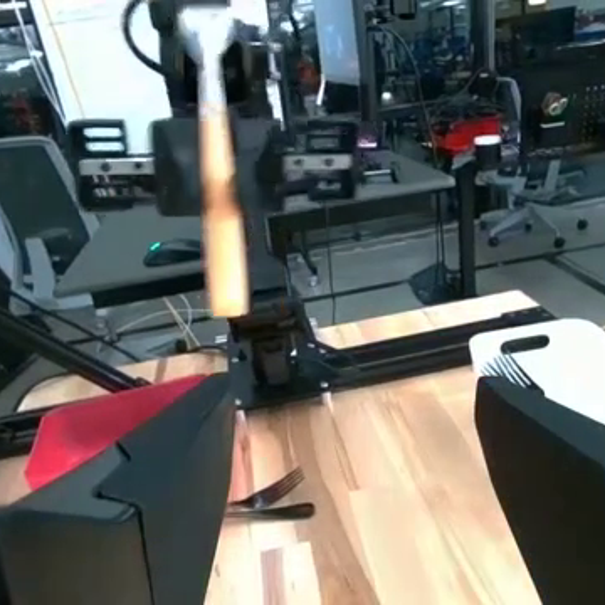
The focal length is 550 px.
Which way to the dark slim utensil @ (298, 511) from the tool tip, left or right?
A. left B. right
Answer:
A
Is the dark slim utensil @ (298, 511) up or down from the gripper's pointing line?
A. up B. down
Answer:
B
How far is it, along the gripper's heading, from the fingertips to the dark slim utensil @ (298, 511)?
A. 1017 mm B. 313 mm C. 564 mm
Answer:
B
